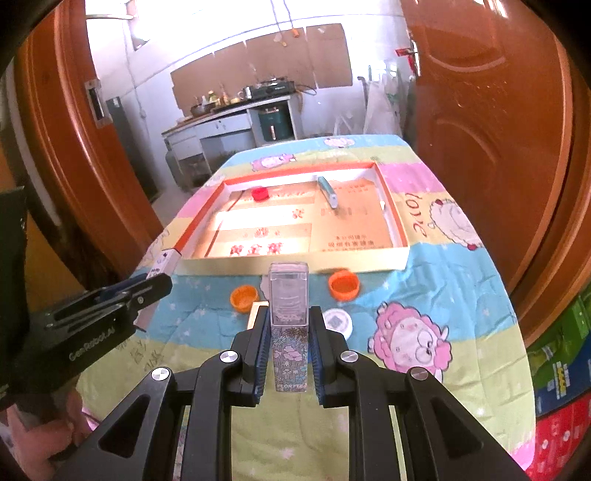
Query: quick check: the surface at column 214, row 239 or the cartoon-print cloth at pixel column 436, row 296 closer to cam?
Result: cartoon-print cloth at pixel column 436, row 296
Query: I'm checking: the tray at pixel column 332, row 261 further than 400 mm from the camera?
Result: nope
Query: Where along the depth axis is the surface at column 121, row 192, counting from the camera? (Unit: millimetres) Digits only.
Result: 311
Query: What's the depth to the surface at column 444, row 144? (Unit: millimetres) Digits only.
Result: 658
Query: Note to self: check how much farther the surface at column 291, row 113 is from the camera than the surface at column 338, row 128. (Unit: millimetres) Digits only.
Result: 255
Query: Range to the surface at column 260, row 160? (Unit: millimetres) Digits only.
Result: 585
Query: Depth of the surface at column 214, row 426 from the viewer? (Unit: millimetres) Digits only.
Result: 42
